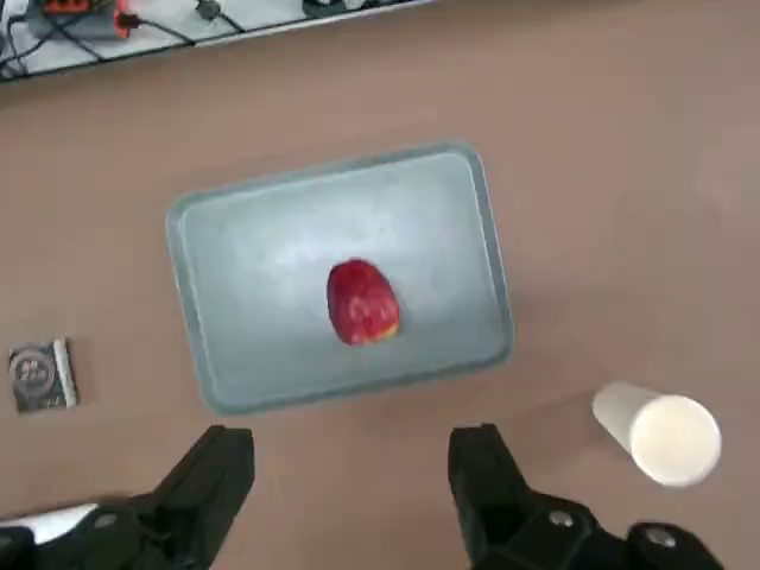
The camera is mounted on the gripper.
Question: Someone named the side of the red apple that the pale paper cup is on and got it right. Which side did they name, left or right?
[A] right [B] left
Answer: [A] right

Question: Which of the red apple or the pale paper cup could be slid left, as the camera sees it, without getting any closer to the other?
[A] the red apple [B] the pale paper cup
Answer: [A] the red apple

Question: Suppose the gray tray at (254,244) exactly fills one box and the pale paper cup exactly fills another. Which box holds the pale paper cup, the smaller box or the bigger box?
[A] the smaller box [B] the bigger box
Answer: [A] the smaller box

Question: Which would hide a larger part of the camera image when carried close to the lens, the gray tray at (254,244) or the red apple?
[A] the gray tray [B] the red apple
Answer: [A] the gray tray

